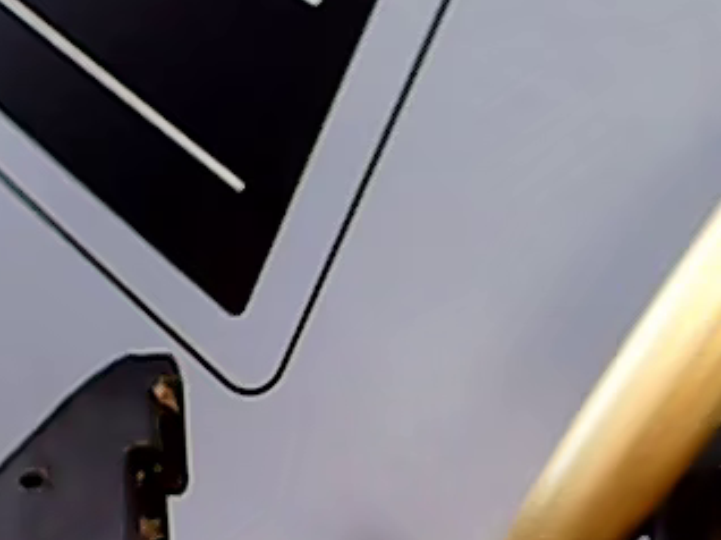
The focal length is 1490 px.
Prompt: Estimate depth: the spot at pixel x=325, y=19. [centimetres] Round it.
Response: Looks like 20cm.

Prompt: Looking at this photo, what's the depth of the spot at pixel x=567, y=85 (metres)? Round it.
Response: Approximately 0.17m.

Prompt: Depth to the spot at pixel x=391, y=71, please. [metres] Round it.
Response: Looks like 0.19m.

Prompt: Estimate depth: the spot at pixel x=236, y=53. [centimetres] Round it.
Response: I'd say 21cm.

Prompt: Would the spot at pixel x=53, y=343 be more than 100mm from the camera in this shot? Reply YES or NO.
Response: YES

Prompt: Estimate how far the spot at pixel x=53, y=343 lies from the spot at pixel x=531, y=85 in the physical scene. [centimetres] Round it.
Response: About 10cm.

